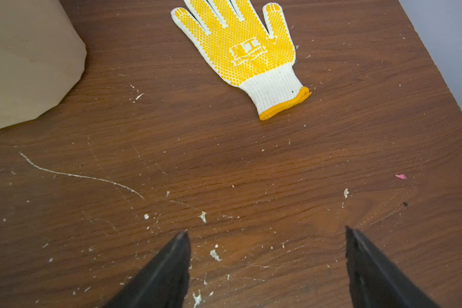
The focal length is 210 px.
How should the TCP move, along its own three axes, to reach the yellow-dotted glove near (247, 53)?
left by 22 mm, up by 45 mm and forward by 236 mm
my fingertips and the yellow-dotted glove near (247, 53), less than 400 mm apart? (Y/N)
Y
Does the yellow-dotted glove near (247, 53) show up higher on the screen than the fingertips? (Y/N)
Y
